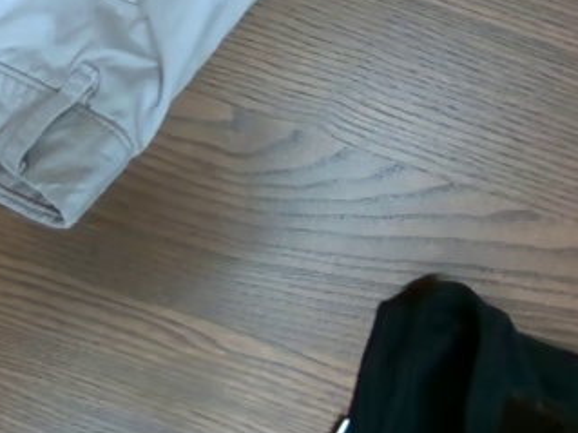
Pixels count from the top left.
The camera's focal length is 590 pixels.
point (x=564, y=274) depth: 37 centimetres
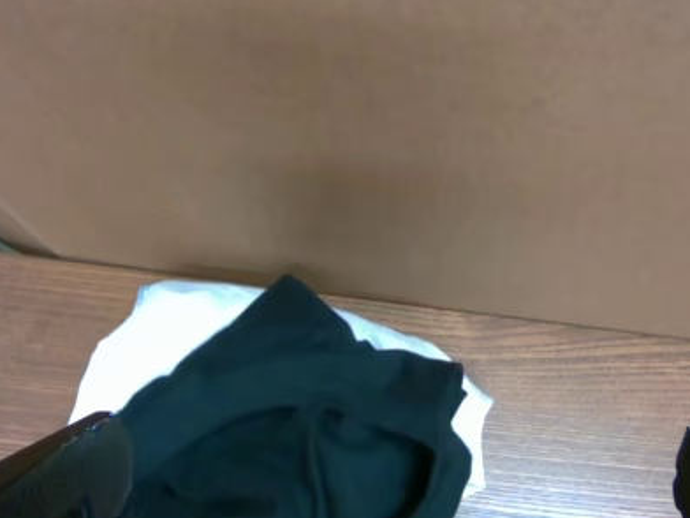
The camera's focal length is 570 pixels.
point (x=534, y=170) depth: 31 centimetres
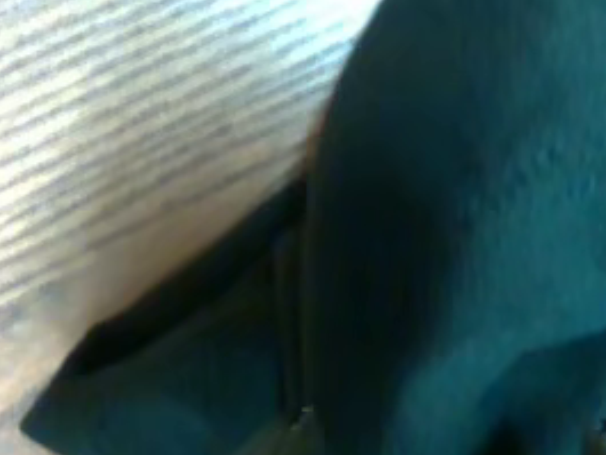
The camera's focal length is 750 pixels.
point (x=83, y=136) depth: 19 centimetres
